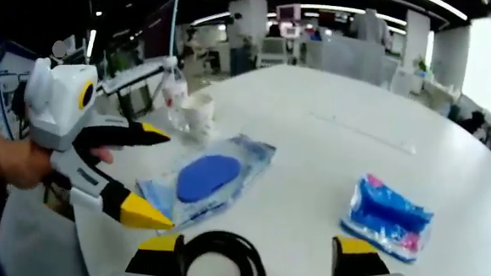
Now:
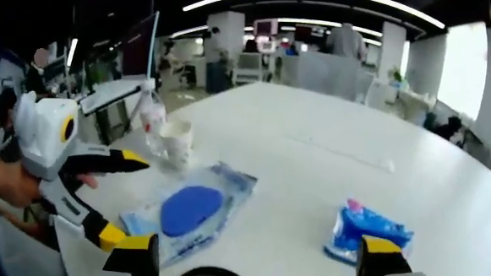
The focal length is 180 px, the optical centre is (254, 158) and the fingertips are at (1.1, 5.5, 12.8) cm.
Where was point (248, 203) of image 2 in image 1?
[267, 173]
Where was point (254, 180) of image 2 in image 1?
[273, 149]
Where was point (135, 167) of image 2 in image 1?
[155, 140]
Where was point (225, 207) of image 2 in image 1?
[242, 175]
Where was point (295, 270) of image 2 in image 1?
[308, 242]
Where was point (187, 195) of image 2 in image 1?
[205, 163]
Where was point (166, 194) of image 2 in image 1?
[185, 163]
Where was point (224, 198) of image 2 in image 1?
[242, 167]
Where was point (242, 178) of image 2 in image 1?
[261, 147]
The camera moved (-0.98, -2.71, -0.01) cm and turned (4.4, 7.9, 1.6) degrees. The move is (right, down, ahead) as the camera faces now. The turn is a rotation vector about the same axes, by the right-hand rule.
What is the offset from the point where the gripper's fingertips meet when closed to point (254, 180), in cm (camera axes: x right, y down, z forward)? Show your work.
Match in image 1: (273, 149)
Lens distortion: small
Without the rotation = (273, 149) rotated by (-4.4, -7.9, -1.6) degrees = (248, 163)
Parallax in y = 163 − 180 = -17 px
Pixels from centre = 163 − 158 = 5 px
Depth = (focal length × move down − pixels from centre × move ahead) ÷ parallax = (180 × (-2.71) − 5 × (-0.01)) ÷ (-17) = (-487.8 − (-0.05)) ÷ (-17) = -487.75 ÷ (-17) = 28.7 cm
Right of the camera = (x − centre x) × depth ÷ focal length = (254 − 254) × 28.7 ÷ 180 = 0.0 cm
Down from the camera = (y − centre y) × depth ÷ focal length = (180 − 158) × 28.7 ÷ 180 = 3.5 cm
Offset = (right, down, depth) − fingertips = (0.0, 3.5, 28.7) − (1.1, 5.5, 12.8) = (-1.1, -2.0, 15.9) cm
Would the fingertips close on that exact spot? no
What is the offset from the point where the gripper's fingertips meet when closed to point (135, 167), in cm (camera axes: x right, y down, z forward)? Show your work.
Match in image 1: (155, 140)
Lens distortion: too large to triangulate
Estimated depth ≈ 21.7 cm
Right of the camera ≈ -17.1 cm
Down from the camera ≈ 1.3 cm
Offset = (right, down, depth) − fingertips = (-17.1, 1.3, 21.7) − (1.1, 5.5, 12.8) = (-18.2, -4.2, 8.9) cm
Would the fingertips close on that exact spot? no
